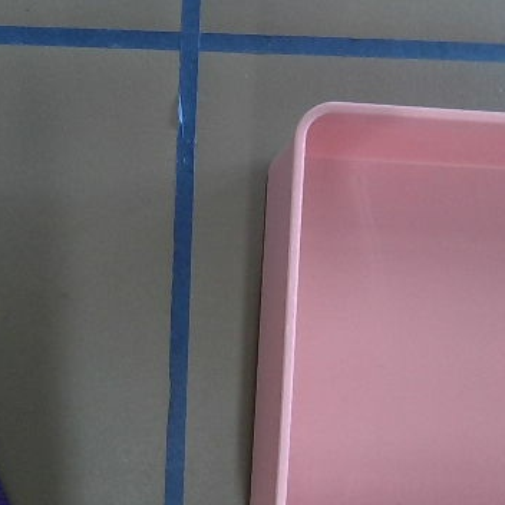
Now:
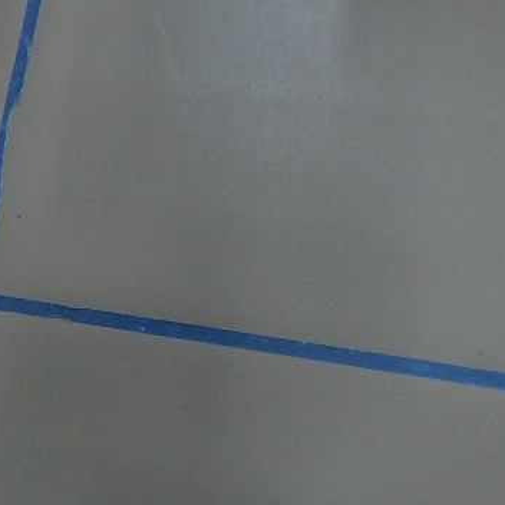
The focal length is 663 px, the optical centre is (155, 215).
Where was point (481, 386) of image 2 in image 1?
[27, 46]
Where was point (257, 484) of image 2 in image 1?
out of view
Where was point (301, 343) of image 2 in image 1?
out of view
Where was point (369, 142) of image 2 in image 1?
out of view
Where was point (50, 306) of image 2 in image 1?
out of view
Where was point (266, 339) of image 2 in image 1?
out of view
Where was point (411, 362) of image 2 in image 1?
out of view
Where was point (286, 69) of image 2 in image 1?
out of view
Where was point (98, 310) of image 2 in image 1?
out of view
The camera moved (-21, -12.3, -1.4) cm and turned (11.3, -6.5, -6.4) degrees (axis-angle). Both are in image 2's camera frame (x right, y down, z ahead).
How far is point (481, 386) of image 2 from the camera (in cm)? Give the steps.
Same point in image 1: (27, 46)
Lens distortion: small
Corrected for the turn = (27, 46) rotated by (-11.3, 6.5, 6.4) degrees = (118, 173)
Parallax in x = 118 − 481 = -363 px
Pixels from centre = 118 − 155 = -37 px
Depth = (focal length × move right − pixels from centre × move ahead) ÷ parallax = (663 × (-21) − (-37) × (-1.4)) ÷ (-363) = (-13923 − 51.8) ÷ (-363) = -13974.8 ÷ (-363) = 38.5 cm
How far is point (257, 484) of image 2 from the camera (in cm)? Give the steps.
Same point in image 1: out of view, so can't triangulate
Depth ≈ 38.7 cm
